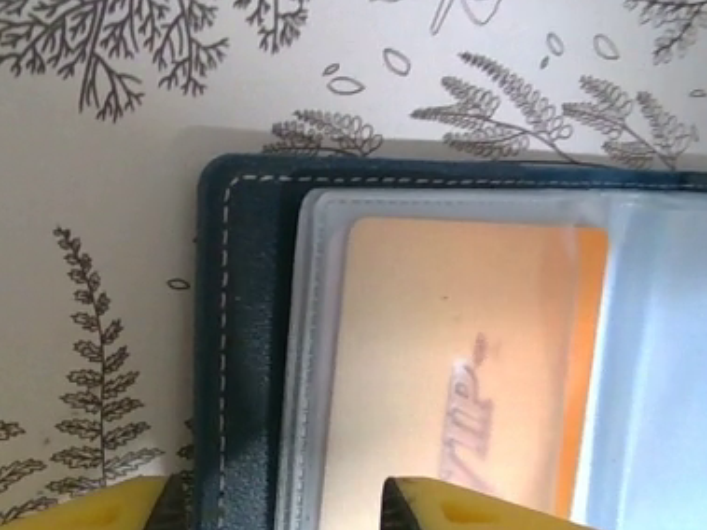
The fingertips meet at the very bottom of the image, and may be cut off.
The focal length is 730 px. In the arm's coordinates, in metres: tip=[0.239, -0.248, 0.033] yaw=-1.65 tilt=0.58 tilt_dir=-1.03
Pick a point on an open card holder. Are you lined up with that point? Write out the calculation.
Open card holder: pixel (241, 357)
Spot straight below the gripper: (245, 474)
Gap right in the picture ≈ 0.000 m
Gap up in the picture ≈ 0.017 m
Picture right, in the arm's axes = (cos(yaw), sin(yaw)) = (cos(-1.65), sin(-1.65)) = (-0.079, -0.997)
Picture up, in the arm's axes = (-sin(yaw), cos(yaw)) = (0.997, -0.079)
Move = gap right × picture right + gap up × picture up = 0.000 × (-0.079, -0.997) + 0.017 × (0.997, -0.079) = (0.017, -0.001) m
Goal = tip + move = (0.239, -0.248) + (0.017, -0.001) = (0.256, -0.249) m
Distance to move = √(0.017² + (-0.001)²) = 0.017 m
Lined up (within 0.02 m)? 0.017 < 0.02, so yes
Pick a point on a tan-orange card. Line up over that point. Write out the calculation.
Tan-orange card: pixel (452, 376)
Spot straight below the gripper: (245, 474)
Gap right in the picture ≈ 0.034 m
Gap up in the picture ≈ 0.010 m
Picture right, in the arm's axes = (cos(yaw), sin(yaw)) = (cos(-1.65), sin(-1.65)) = (-0.079, -0.997)
Picture up, in the arm's axes = (-sin(yaw), cos(yaw)) = (0.997, -0.079)
Move = gap right × picture right + gap up × picture up = 0.034 × (-0.079, -0.997) + 0.010 × (0.997, -0.079) = (0.007, -0.035) m
Goal = tip + move = (0.239, -0.248) + (0.007, -0.035) = (0.246, -0.283) m
Distance to move = √(0.007² + (-0.035)²) = 0.036 m
Already lined up (within 0.02 m)? 0.036 ≥ 0.02, so no
